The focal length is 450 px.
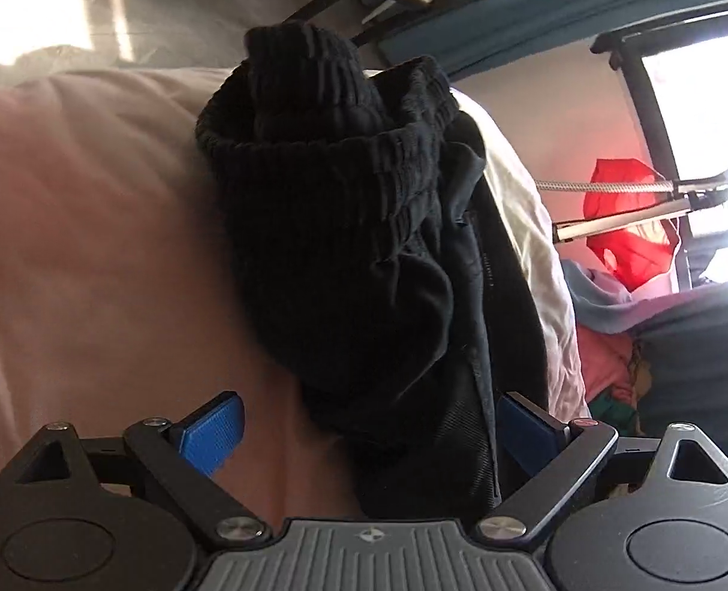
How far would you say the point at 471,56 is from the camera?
149.0cm

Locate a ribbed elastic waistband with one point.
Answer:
[345,210]

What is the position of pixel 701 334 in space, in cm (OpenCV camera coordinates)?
(129.1, 15.4, 135.8)

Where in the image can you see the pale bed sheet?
(57,234)

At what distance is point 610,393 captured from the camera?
133.7 centimetres

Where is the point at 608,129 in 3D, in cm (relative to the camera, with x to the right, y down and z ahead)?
(91.2, -62.1, 141.9)

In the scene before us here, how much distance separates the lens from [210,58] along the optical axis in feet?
3.198

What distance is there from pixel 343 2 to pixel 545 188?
104.7cm

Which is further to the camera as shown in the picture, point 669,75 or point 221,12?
point 669,75

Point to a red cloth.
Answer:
(632,234)

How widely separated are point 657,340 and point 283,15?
1762 millimetres

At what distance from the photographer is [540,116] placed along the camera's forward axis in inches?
60.12

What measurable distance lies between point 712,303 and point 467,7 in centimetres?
139.2

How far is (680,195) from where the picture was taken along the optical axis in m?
0.961

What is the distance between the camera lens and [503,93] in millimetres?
1565

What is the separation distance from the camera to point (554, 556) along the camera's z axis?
0.052 m

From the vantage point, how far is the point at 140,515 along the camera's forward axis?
0.059m

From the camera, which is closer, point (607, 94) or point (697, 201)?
point (697, 201)

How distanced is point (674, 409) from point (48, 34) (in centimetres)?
239.2

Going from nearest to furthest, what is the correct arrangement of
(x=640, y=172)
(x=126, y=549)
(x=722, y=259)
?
(x=126, y=549) → (x=640, y=172) → (x=722, y=259)
